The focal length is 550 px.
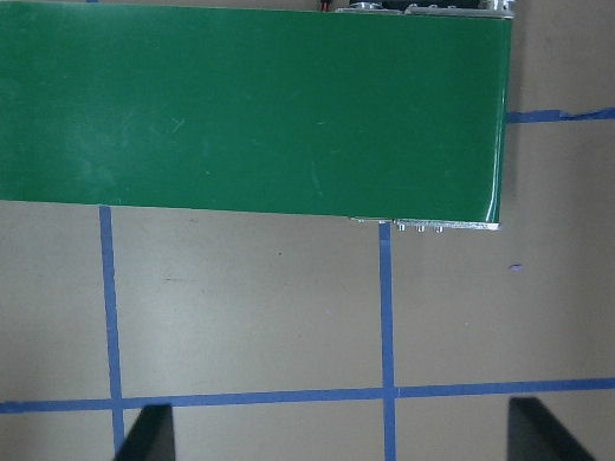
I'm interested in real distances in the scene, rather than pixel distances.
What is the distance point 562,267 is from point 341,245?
19.9cm

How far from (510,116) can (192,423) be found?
39.8 centimetres

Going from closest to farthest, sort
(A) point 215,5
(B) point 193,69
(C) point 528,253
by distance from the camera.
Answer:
1. (B) point 193,69
2. (A) point 215,5
3. (C) point 528,253

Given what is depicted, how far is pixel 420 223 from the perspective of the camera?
1.439 feet

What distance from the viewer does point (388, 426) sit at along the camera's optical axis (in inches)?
20.11

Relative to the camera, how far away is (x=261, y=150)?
0.414 m

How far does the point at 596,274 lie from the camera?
0.495 m

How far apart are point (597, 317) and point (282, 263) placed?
0.289m

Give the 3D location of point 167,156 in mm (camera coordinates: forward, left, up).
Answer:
(412, 107, 56)

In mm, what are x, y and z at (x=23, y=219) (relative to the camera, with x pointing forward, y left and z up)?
(482, 253, 10)

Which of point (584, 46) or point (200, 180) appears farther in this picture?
point (584, 46)

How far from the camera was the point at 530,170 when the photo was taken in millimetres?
482

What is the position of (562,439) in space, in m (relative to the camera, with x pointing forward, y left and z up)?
(0.123, -0.056, -0.046)

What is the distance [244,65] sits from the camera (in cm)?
40.4

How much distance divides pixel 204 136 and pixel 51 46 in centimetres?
13.1

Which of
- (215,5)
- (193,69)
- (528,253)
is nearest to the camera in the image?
(193,69)

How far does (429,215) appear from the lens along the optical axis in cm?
42.4

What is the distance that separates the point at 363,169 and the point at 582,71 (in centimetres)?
22.3

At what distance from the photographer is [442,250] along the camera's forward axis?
490 millimetres

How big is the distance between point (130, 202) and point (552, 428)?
35.3 centimetres

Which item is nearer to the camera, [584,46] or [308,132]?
[308,132]

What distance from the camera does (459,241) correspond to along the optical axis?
489 mm

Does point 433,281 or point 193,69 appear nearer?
point 193,69
